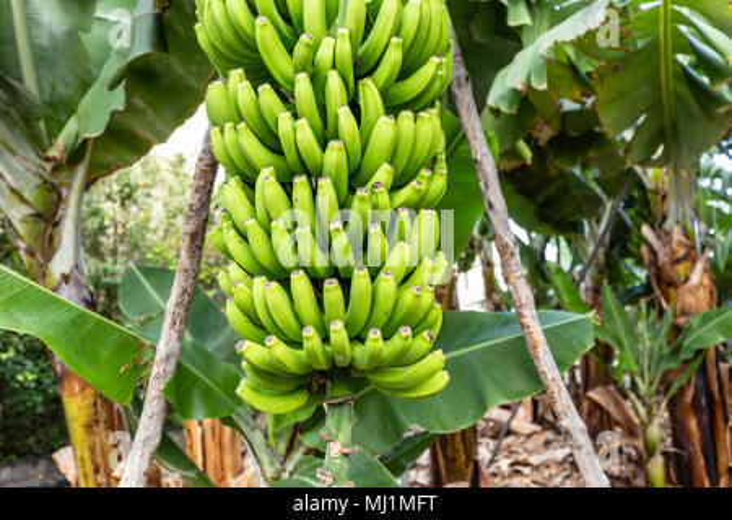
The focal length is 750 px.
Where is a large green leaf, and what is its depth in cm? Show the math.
Location: (472, 374)
Endpoints: (355, 436), (589, 316)
Span in pixels = sqrt((589 - 355)**2 + (436 - 316)**2) = 263 px
Real span ~ 58.0 cm
Distance = focal length * real span / span in pixels = 750 * 58.0 / 263 = 165.4 cm
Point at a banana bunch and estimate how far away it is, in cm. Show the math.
Location: (326, 135)
Endpoints: (207, 112), (443, 158)
Span in pixels = sqrt((443 - 207)**2 + (158 - 112)**2) = 240 px
Real span ~ 39.9 cm
Distance = focal length * real span / span in pixels = 750 * 39.9 / 240 = 124.7 cm
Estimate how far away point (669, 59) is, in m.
2.58
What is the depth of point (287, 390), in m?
1.25
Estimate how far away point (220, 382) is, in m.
1.66
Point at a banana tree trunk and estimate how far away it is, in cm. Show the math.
Location: (75, 288)
Endpoints: (56, 187), (98, 486)
Span in pixels = sqrt((98 - 56)**2 + (486 - 187)**2) = 302 px
Real span ~ 88.4 cm
Distance = focal length * real span / span in pixels = 750 * 88.4 / 302 = 219.5 cm
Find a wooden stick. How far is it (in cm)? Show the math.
Location: (519, 278)
Endpoints: (454, 31), (594, 486)
Span in pixels = sqrt((594 - 454)**2 + (486 - 31)**2) = 476 px
Real span ~ 84.0 cm
Distance = focal length * real span / span in pixels = 750 * 84.0 / 476 = 132.4 cm
